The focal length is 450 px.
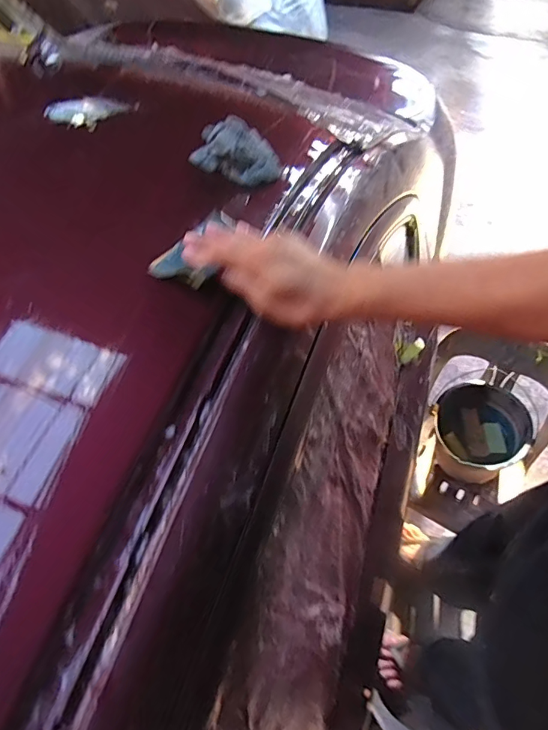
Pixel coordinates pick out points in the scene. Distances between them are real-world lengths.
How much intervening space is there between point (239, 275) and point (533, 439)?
3.979 feet

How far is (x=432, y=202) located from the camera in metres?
1.086

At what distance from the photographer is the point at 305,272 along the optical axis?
420mm

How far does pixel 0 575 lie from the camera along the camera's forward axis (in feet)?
1.063

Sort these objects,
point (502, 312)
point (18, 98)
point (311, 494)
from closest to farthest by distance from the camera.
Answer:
point (502, 312)
point (311, 494)
point (18, 98)

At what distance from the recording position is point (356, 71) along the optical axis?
1.456m

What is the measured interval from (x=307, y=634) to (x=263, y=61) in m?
1.629

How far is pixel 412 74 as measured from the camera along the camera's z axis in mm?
1450

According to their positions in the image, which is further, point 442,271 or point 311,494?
point 311,494

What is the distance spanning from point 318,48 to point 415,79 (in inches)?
13.07

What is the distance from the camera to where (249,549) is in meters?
0.400

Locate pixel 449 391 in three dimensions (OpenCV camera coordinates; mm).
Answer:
(543, 83, 1410)

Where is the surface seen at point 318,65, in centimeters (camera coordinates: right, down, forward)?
(14.4, -97.1, 146.4)

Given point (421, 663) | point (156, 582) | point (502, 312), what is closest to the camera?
point (156, 582)

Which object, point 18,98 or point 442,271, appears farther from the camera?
point 18,98

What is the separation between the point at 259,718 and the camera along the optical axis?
40.3cm

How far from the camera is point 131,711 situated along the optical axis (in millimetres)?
289

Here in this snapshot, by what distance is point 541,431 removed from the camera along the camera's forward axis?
1.318 m

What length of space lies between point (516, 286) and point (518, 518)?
1.348 ft

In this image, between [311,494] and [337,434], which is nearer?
[311,494]

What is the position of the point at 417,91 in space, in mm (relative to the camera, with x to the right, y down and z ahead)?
(464, -884, 1464)

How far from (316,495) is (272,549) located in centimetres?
9.3

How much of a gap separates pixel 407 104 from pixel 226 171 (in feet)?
3.956
